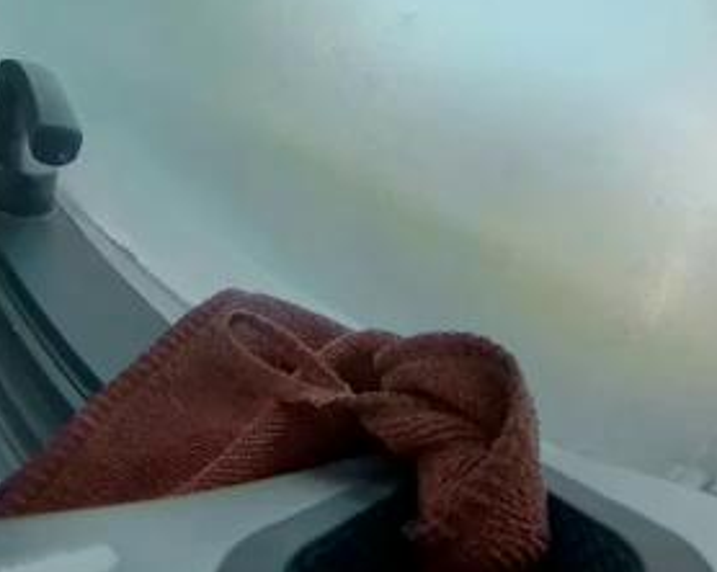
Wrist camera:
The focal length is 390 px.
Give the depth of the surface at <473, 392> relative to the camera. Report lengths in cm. 7.7
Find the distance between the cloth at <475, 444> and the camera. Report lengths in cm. 7.3
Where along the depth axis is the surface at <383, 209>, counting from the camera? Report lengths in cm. 11.8
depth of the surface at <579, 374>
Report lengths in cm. 10.0
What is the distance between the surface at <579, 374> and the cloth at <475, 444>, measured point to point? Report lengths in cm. 5.0
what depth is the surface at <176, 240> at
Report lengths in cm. 15.9
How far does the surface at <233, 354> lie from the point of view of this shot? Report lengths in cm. 10.8
